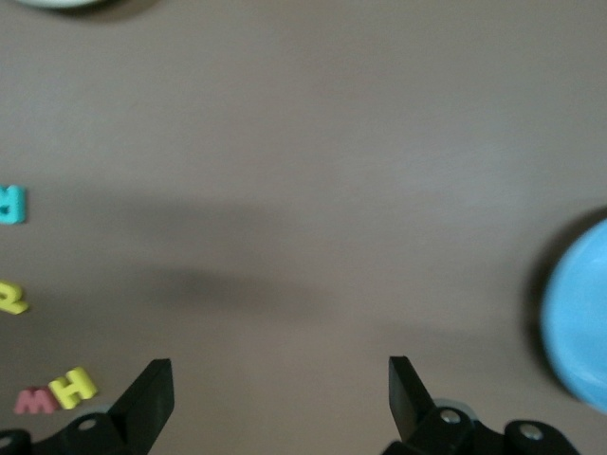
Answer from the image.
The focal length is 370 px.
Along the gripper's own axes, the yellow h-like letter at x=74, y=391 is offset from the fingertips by 209mm left, 117mm down and 175mm forward.
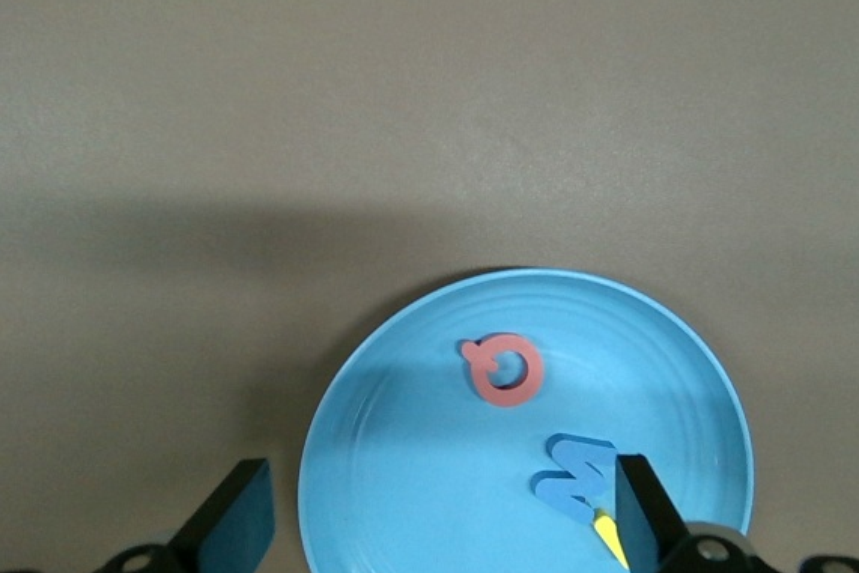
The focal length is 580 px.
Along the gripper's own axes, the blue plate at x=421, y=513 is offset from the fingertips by 16mm left, 69mm down and 91mm forward.
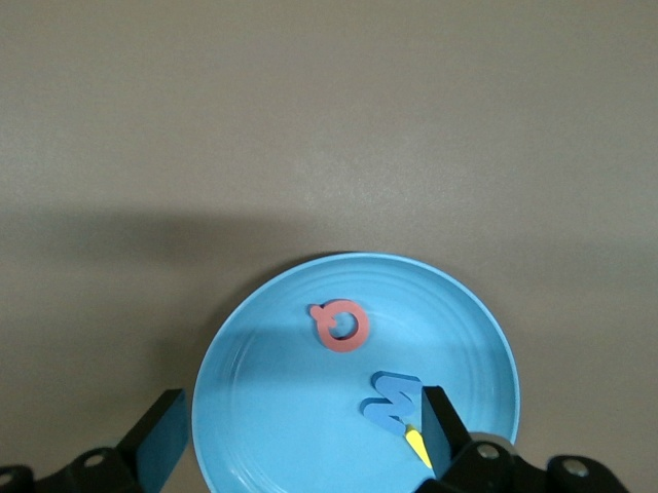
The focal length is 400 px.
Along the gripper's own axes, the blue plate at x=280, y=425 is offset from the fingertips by 20mm left, 61mm down and 78mm forward.
